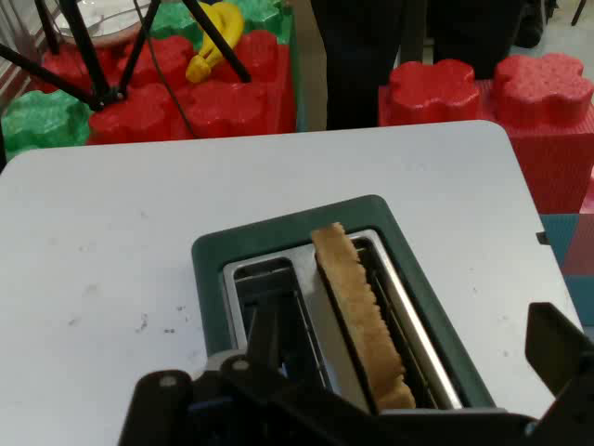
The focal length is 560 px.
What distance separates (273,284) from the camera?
341mm

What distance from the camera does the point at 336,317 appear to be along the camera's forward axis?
293 millimetres

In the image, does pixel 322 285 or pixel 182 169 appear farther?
pixel 182 169

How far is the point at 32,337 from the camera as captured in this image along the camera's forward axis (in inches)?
20.09

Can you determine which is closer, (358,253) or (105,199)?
(358,253)

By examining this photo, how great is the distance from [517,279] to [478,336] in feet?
0.240

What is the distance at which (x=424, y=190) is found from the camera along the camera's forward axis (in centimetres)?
59.1

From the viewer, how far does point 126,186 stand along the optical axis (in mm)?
652

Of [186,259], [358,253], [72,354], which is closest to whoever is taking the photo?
[358,253]

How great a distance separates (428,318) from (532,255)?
0.896 ft

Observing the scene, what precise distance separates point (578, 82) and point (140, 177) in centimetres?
60.6

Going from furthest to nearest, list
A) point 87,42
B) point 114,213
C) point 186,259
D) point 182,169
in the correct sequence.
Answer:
point 87,42 > point 182,169 > point 114,213 > point 186,259

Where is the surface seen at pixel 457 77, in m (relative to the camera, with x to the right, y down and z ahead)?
(0.233, -0.212, 0.827)

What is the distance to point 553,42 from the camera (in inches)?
76.10

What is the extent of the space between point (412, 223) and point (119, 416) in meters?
0.317

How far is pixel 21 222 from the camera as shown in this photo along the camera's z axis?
2.048 ft

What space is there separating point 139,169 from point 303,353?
1.289ft

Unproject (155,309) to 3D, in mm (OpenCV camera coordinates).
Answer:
(-130, 80, 517)

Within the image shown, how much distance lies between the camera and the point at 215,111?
839mm

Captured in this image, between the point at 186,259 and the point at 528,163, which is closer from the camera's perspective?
the point at 186,259

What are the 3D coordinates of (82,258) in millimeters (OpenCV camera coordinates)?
(-219, 37, 575)

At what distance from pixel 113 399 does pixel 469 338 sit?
292mm

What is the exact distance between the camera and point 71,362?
486 mm
